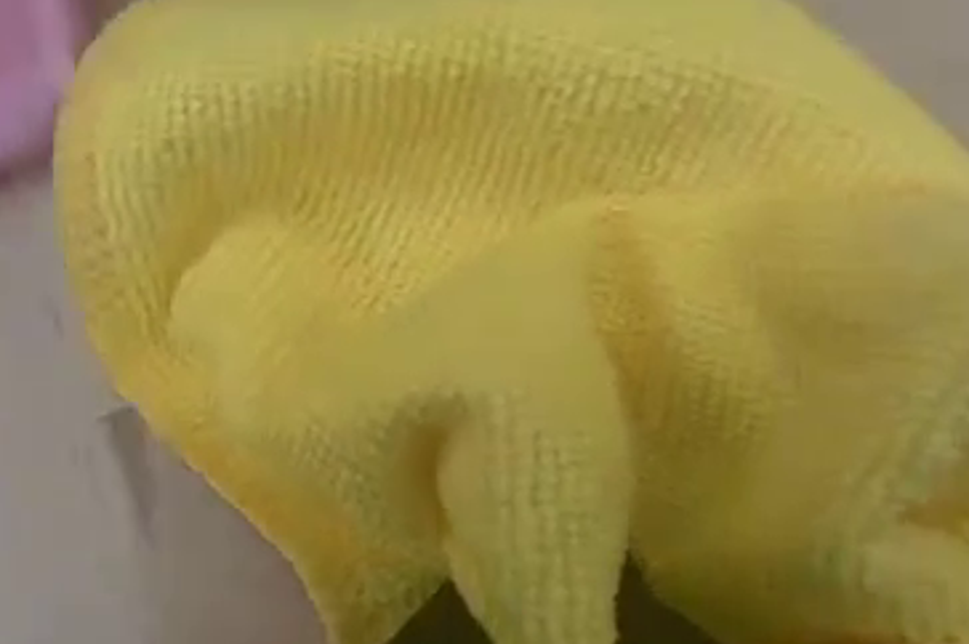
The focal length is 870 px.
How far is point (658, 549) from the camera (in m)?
0.101
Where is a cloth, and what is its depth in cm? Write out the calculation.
Pixel: (571, 296)
Endpoints: (314, 600), (947, 136)
Size in pixels = sqrt((947 - 314)**2 + (600 - 136)**2) = 785 px
Actual size ~ 9.5 cm
Distance = focal length * actual size / size in pixels = 870 * 9.5 / 785 = 10.5 cm
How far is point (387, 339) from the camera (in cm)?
9.9
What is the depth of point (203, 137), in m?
0.102
